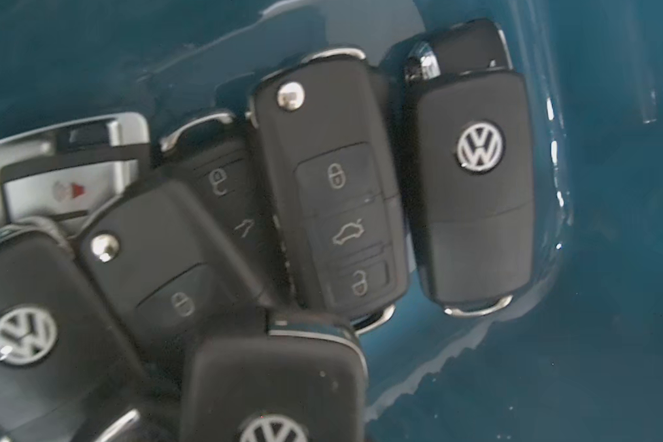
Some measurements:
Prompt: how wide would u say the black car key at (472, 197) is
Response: Around 32 mm.

